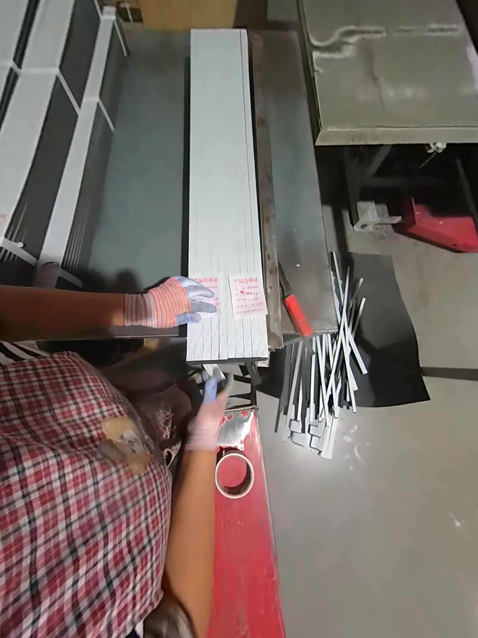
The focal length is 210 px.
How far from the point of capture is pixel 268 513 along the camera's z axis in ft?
1.51

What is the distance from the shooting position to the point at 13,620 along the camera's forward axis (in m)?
0.12

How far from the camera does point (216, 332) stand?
18.00 inches

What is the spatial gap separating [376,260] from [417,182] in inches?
25.35

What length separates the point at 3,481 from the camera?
0.15m

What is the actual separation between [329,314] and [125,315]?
18.95 inches

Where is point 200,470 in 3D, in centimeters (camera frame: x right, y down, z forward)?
(-6.8, 27.0, 36.8)

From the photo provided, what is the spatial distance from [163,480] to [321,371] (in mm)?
1157

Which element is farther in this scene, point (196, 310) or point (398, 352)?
point (398, 352)

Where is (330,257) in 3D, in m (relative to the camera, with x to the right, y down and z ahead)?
(0.640, -0.432, 1.447)

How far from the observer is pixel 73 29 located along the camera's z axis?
1.785ft

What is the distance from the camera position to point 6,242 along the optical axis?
406mm

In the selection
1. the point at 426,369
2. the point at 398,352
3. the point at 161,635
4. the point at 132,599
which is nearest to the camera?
the point at 132,599

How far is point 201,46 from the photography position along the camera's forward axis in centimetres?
63.5

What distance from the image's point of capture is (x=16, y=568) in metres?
0.13

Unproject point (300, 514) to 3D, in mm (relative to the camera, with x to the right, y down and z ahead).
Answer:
(325, 1025, 1089)

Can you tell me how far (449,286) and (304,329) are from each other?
64.64 inches

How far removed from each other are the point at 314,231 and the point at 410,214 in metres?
1.60

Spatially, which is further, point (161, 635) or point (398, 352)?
point (398, 352)

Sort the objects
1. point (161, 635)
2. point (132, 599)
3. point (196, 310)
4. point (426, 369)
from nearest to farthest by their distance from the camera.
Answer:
1. point (132, 599)
2. point (161, 635)
3. point (196, 310)
4. point (426, 369)

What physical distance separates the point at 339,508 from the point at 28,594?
1.44m

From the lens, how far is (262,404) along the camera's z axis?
1307 mm

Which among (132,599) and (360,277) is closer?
(132,599)
